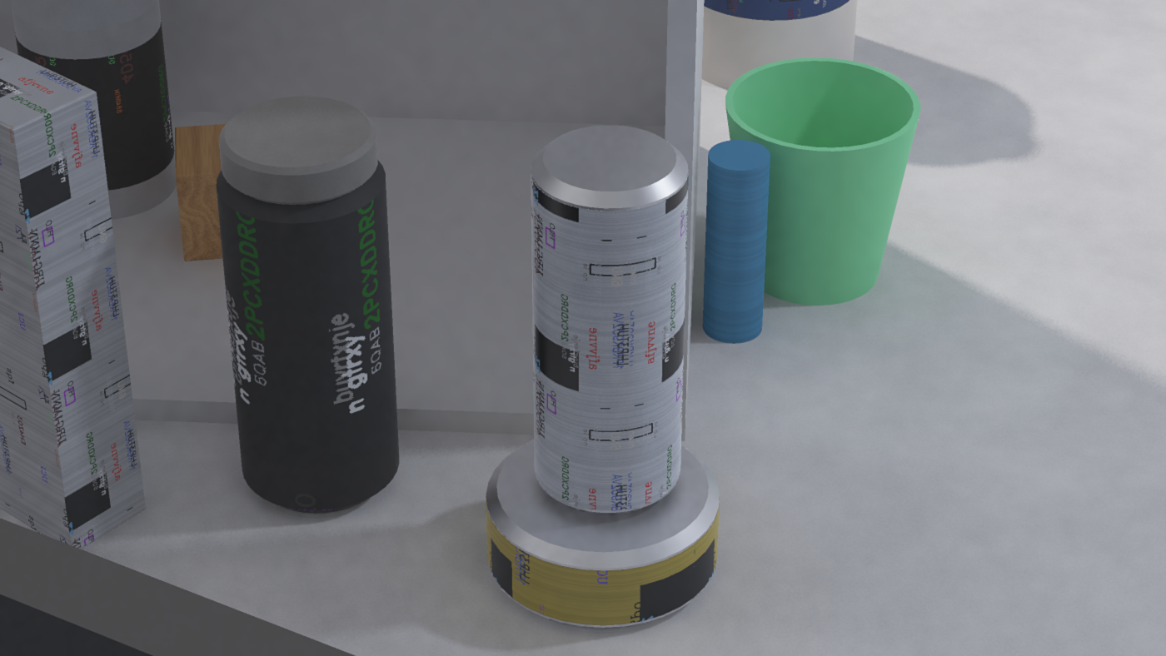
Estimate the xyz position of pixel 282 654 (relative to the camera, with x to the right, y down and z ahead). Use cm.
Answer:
(-6.0, 6.6, 51.5)

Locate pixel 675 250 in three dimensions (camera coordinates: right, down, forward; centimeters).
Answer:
(3.1, -2.6, 86.1)

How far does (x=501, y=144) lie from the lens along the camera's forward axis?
1187 mm

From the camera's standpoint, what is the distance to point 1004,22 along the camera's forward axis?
4.313ft

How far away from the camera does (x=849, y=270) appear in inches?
42.61

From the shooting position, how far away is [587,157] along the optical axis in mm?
858

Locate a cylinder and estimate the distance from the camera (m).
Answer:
(735, 241), 1.040 m

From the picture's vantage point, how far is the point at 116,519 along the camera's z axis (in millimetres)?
961

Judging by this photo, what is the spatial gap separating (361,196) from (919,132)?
0.397 m

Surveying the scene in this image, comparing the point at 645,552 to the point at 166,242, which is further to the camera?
the point at 166,242

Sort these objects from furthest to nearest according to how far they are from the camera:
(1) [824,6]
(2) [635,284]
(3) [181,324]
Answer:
(1) [824,6], (3) [181,324], (2) [635,284]

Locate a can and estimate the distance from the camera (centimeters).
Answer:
(600, 550), 89.6 centimeters

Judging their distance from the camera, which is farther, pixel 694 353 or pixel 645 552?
pixel 694 353

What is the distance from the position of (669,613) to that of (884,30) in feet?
1.584

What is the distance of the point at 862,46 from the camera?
1292 millimetres

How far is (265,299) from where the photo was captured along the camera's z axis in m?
0.913

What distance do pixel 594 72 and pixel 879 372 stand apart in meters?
0.227

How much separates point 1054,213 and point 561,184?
15.01 inches

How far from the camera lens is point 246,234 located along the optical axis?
90.2 centimetres
